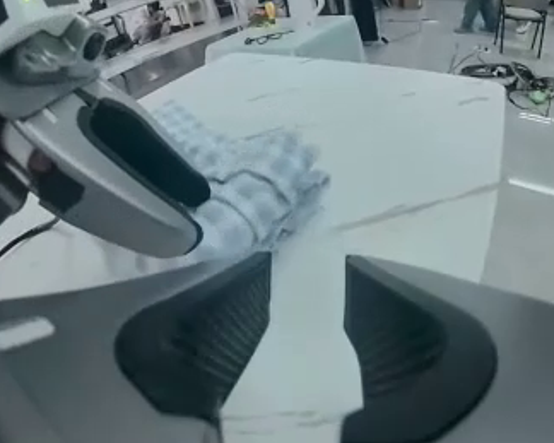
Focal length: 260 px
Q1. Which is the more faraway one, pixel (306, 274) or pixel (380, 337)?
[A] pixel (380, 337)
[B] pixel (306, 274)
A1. [B] pixel (306, 274)

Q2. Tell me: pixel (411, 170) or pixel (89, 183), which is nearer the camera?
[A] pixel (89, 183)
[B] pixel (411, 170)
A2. [A] pixel (89, 183)

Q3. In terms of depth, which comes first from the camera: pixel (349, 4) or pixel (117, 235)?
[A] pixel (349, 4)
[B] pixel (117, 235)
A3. [B] pixel (117, 235)

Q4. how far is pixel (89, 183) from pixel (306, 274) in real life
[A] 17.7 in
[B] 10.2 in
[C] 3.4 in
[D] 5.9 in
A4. [D] 5.9 in

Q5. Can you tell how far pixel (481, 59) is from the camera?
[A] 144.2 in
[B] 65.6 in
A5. [B] 65.6 in

